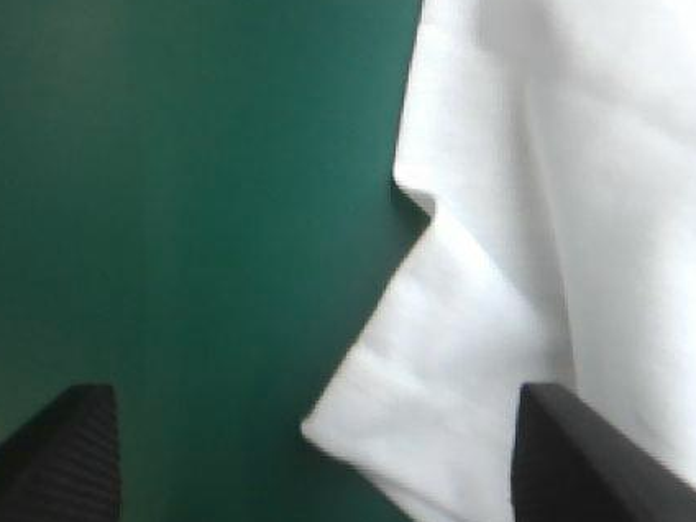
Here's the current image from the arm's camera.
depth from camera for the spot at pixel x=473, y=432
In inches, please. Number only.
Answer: 6.7
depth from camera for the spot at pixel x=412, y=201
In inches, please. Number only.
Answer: 7.2
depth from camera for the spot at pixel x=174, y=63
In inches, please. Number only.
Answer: 7.6
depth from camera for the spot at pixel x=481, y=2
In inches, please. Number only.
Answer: 7.4
